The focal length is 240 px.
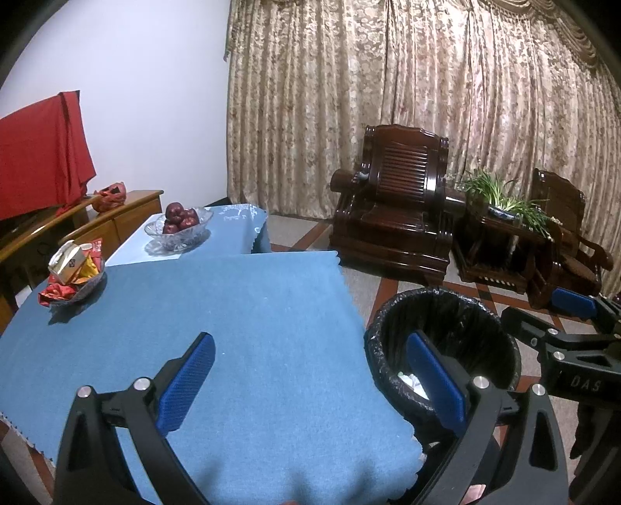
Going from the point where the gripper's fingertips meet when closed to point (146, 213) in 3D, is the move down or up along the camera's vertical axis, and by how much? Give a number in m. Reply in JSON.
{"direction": "up", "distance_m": 0.364}

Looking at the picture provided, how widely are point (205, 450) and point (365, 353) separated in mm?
318

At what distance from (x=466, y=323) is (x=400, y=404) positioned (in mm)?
308

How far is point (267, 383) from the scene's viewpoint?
35.0cm

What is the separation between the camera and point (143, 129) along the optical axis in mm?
1333

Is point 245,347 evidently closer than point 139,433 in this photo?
No

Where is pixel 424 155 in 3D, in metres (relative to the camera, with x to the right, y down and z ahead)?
(0.901, -0.860, 1.594)

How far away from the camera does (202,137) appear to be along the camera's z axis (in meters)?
1.98

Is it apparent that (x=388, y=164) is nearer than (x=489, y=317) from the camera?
No

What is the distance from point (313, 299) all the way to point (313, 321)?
0.235 ft

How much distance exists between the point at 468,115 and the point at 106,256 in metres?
2.80

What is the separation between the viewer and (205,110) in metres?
1.88

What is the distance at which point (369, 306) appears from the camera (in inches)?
49.56

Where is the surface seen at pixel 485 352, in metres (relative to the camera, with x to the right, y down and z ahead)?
(0.419, 0.211, 0.426)

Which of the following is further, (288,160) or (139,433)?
(288,160)

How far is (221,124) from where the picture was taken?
215.6 centimetres

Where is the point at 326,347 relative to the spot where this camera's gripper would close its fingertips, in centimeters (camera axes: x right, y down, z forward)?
(2.9, 11.9, 28.9)

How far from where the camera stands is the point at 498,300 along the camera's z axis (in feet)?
4.08

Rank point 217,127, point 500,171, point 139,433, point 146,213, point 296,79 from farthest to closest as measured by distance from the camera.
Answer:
point 217,127
point 296,79
point 500,171
point 146,213
point 139,433

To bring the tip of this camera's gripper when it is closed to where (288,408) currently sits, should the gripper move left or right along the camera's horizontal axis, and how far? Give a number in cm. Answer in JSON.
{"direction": "left", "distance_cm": 3.3}

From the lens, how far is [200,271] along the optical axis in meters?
0.61

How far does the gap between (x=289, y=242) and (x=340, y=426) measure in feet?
5.62

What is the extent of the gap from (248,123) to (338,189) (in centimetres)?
151.5

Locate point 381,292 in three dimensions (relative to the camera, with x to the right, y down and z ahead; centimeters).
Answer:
(41.7, 16.7, 135.5)

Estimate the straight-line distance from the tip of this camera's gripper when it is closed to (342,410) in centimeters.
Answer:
26.4

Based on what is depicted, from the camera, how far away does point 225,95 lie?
2030 mm

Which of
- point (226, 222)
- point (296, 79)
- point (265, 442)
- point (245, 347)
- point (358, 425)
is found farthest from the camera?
point (296, 79)
